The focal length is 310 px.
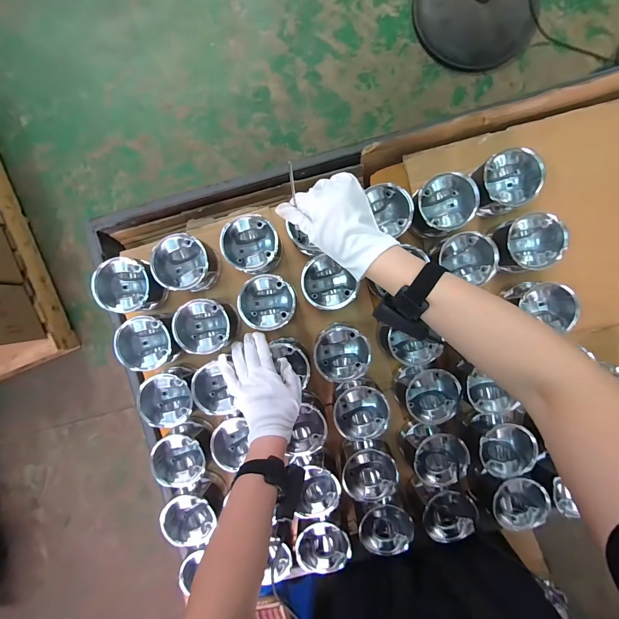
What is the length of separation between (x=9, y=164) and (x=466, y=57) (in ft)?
6.009

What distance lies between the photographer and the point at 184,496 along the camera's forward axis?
52.8cm

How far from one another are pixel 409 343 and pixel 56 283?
142.1 centimetres

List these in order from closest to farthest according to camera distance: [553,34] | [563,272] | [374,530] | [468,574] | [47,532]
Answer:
[468,574] < [374,530] < [563,272] < [553,34] < [47,532]

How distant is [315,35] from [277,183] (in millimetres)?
1008

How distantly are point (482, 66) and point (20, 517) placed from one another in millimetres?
2527

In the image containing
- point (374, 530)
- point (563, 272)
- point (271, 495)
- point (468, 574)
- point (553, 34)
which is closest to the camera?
point (271, 495)

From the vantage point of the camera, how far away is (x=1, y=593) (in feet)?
4.063

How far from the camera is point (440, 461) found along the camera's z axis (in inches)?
21.29

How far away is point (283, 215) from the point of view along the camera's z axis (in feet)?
1.290

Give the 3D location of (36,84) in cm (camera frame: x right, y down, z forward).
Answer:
(-109.1, -90.2, 123.5)

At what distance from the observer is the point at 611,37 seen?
110.7 cm

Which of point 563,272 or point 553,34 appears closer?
point 563,272

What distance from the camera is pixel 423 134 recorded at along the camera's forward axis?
1.829 ft

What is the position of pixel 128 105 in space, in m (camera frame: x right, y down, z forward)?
(-0.748, -0.841, 1.274)

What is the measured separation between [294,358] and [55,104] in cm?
153.0

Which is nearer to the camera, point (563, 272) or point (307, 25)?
point (563, 272)

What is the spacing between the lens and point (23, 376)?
49.86 inches

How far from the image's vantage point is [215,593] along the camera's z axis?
0.927ft

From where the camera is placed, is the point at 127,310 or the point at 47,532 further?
the point at 47,532

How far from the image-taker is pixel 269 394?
480 millimetres

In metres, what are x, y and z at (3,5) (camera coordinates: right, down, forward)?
(-1.168, -1.160, 1.179)

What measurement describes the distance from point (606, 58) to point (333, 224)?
1533mm
